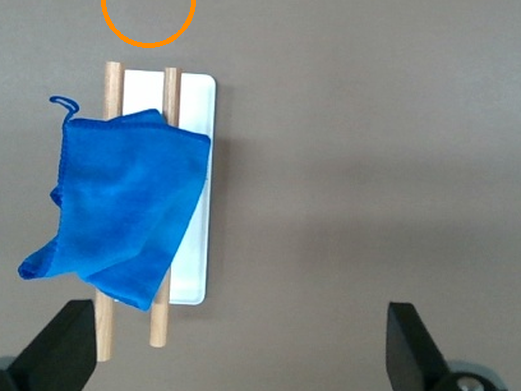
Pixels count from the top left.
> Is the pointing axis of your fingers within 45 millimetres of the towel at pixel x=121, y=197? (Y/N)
N
